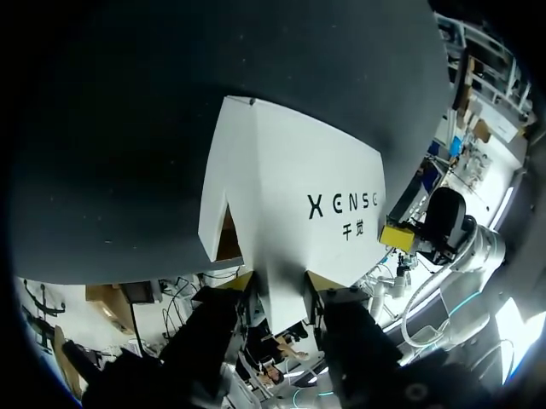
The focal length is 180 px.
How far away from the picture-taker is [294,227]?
109 mm

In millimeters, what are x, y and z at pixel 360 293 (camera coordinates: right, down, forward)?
(40, 42, 77)

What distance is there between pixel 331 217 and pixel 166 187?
0.445 feet

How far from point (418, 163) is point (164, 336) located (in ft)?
11.641

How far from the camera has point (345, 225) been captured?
0.488 ft

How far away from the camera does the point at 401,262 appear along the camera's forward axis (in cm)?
119.5

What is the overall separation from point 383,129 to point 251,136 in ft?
0.857

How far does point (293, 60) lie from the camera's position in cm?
11.2

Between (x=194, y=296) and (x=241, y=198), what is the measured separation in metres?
0.062

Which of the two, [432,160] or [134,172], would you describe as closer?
[134,172]

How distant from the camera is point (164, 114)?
0.301 ft

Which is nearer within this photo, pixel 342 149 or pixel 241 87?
pixel 241 87

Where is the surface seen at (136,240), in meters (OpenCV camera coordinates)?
(-0.144, 0.030, 0.135)

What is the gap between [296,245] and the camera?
11.1 cm

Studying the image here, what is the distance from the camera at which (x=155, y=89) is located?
76 millimetres

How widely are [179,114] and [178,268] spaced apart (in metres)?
0.180

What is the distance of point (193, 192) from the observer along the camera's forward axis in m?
0.146

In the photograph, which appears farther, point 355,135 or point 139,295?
point 139,295

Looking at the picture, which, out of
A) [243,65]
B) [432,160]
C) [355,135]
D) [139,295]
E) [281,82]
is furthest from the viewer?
[432,160]

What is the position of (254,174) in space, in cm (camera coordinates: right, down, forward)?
(-1.4, -2.0, 9.5)

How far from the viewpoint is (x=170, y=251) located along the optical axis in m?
0.170

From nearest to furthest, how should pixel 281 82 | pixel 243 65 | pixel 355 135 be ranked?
1. pixel 243 65
2. pixel 281 82
3. pixel 355 135
